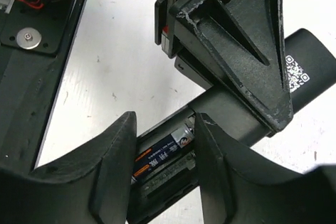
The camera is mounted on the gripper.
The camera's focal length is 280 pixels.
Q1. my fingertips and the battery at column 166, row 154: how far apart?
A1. 1.8 cm

